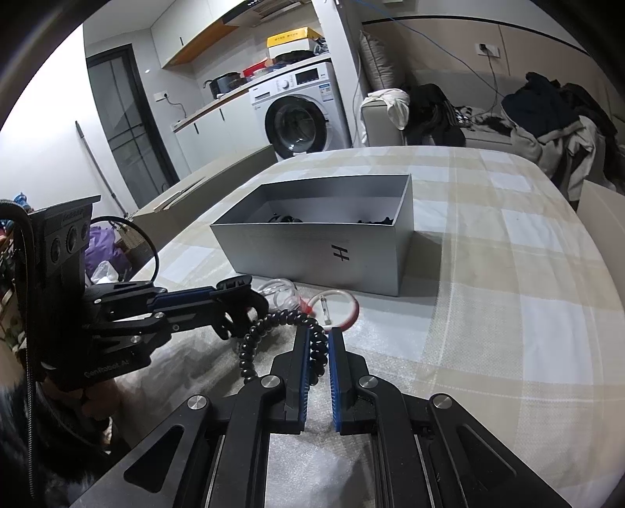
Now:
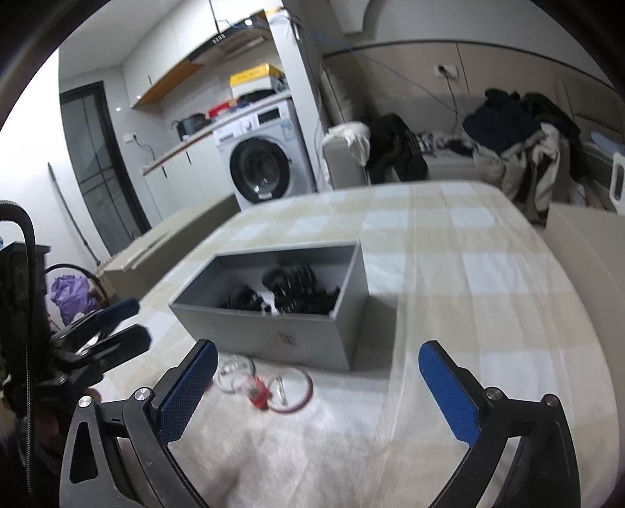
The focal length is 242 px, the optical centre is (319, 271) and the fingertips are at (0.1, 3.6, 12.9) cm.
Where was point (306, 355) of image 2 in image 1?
[356, 273]
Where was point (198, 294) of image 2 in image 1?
[241, 218]
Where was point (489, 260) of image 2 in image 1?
[526, 218]
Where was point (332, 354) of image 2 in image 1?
[384, 271]
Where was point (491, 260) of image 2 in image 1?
[528, 219]
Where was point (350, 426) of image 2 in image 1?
[397, 348]
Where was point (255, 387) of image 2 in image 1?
[299, 305]
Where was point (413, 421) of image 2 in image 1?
[461, 347]
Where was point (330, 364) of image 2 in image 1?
[377, 287]
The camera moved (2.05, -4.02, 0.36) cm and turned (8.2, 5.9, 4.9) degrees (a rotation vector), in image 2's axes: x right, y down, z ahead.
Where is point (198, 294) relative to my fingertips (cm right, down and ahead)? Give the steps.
Match in image 1: (241, 218)
Lens distortion: too large to triangulate
Depth by eye ≈ 25.5 cm
Right of the camera ≈ -14.1 cm
Down from the camera ≈ 2.6 cm
Offset = (right, down, depth) − fingertips = (-14.1, 2.6, 25.5) − (0.1, 3.6, 12.9) = (-14.2, -1.0, 12.6) cm
If I closed now, would that point be between the fingertips? no
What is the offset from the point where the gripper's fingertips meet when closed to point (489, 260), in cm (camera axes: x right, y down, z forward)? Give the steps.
Match in image 1: (526, 218)
Lens distortion: too large to triangulate
Depth by eye ≈ 24.1 cm
Right of the camera ≈ 20.7 cm
Down from the camera ≈ -1.3 cm
Offset = (right, down, depth) − fingertips = (20.7, -1.3, 24.1) − (0.1, 3.6, 12.9) = (20.6, -4.9, 11.2) cm
If I closed now, would that point be between the fingertips? no
